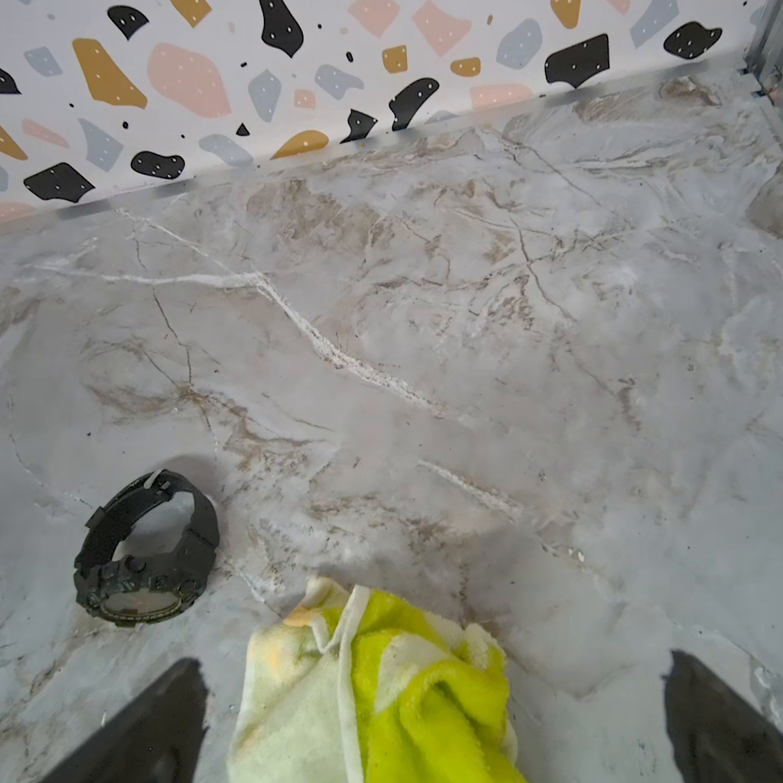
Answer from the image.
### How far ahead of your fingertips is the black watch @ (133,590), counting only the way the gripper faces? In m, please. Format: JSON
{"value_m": 0.115}

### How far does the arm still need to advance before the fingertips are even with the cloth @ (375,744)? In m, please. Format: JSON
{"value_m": 0.043}

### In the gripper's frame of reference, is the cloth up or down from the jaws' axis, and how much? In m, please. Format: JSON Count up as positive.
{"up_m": -0.094}

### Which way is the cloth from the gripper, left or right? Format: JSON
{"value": "left"}

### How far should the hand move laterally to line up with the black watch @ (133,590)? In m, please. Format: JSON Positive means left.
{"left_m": 0.158}

